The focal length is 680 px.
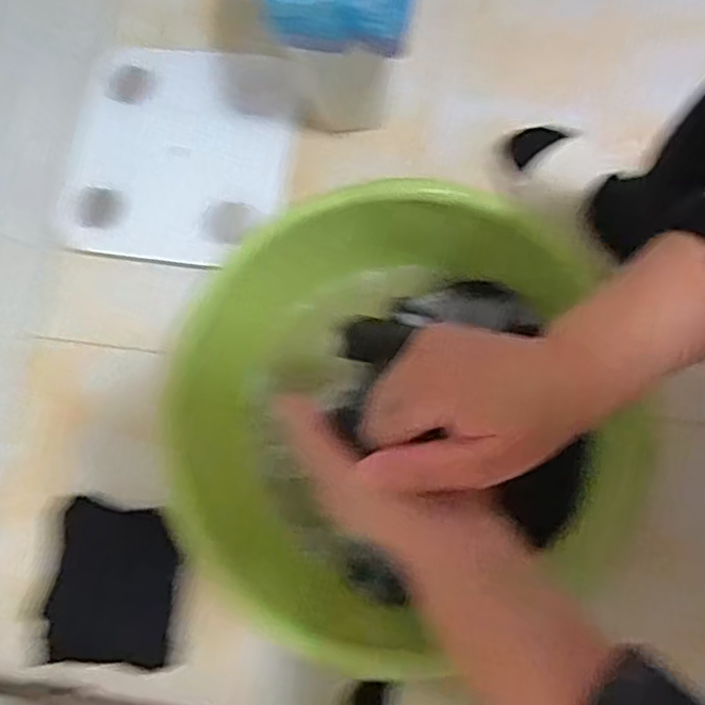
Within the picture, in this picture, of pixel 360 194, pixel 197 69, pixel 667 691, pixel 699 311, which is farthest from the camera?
pixel 197 69

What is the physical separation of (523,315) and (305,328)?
255 millimetres

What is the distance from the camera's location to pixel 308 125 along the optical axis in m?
0.85

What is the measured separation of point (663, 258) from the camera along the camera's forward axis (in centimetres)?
31.4

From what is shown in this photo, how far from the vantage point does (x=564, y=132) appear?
79.5 cm

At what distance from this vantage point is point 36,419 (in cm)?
83.8

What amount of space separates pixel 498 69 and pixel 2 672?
954mm

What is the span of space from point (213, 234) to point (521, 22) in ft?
1.63

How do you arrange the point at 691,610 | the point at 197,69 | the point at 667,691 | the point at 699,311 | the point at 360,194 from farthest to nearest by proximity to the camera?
1. the point at 197,69
2. the point at 691,610
3. the point at 360,194
4. the point at 699,311
5. the point at 667,691

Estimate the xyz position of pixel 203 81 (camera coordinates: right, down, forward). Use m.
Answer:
(-0.187, -0.345, 0.833)

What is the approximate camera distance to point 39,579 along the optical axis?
0.79 meters

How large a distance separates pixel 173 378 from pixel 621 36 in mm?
721

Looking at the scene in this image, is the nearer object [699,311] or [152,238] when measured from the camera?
[699,311]

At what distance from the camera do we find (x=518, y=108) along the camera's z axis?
895 millimetres

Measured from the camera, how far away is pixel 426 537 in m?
0.34

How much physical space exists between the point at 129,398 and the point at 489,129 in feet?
1.90

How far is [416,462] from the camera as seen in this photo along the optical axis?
32.1 cm

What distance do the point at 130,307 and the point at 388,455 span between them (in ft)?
2.06

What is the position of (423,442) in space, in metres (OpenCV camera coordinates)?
(0.033, 0.041, 0.322)

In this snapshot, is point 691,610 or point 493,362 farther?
point 691,610

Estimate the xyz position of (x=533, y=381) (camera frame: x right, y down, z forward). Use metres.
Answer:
(0.085, 0.012, 0.322)

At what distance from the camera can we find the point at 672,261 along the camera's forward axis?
12.33 inches

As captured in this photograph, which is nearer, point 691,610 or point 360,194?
point 360,194
